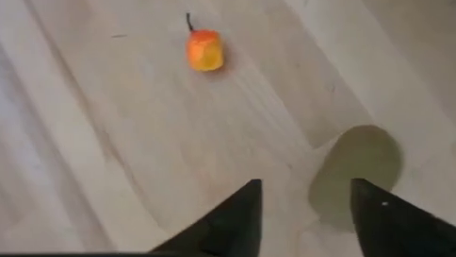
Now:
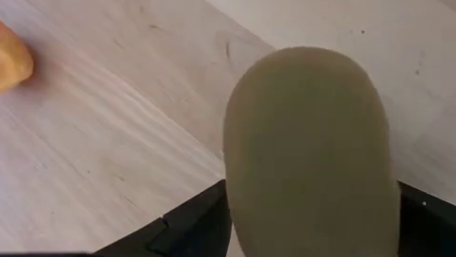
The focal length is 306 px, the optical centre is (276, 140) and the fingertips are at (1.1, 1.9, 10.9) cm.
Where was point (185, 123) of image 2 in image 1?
[298, 119]
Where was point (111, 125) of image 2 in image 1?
[255, 107]
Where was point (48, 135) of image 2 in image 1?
[215, 101]
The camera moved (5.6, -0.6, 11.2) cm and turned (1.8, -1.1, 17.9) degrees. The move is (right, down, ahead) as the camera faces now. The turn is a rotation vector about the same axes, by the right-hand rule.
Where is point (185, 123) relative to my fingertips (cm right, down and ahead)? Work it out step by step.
In image 1: (298, 119)
Lens distortion: small
Without the rotation = (298, 119) rotated by (-1.8, 1.1, -17.9) degrees = (298, 122)
Shift in x = 298 - 185 = 113 px
Pixels from centre = 298 - 276 = 22 px
Depth = (focal length * move right - pixels from centre * move ahead) / shift = (306 * 5.6 - 22 * 11.2) / 113 = (1713.6 - 246.4) / 113 = 1467.2 / 113 = 13.0 cm
Right of the camera = (x - centre x) * depth / focal length = (185 - 276) * 13.0 / 306 = -3.9 cm
Down from the camera = (y - centre y) * depth / focal length = (123 - 140) * 13.0 / 306 = -0.7 cm
Offset = (right, down, depth) - fingertips = (-3.9, -0.7, 13.0) - (1.1, 1.9, 10.9) = (-5.0, -2.6, 2.1) cm
Is that point where the fingertips would close? no
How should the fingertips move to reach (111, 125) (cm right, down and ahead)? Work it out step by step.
In image 1: (255, 107)
Lens distortion: small
Without the rotation = (255, 107) rotated by (-1.8, 1.1, -17.9) degrees = (253, 124)
Shift in x = 253 - 111 = 142 px
Pixels from centre = 253 - 276 = -23 px
Depth = (focal length * move right - pixels from centre * move ahead) / shift = (306 * 5.6 - (-23) * 11.2) / 142 = (1713.6 - (-257.6)) / 142 = 1971.2 / 142 = 13.9 cm
Right of the camera = (x - centre x) * depth / focal length = (111 - 276) * 13.9 / 306 = -7.5 cm
Down from the camera = (y - centre y) * depth / focal length = (125 - 140) * 13.9 / 306 = -0.7 cm
Offset = (right, down, depth) - fingertips = (-7.5, -0.7, 13.9) - (1.1, 1.9, 10.9) = (-8.6, -2.6, 3.0) cm
Is that point where the fingertips would close? no
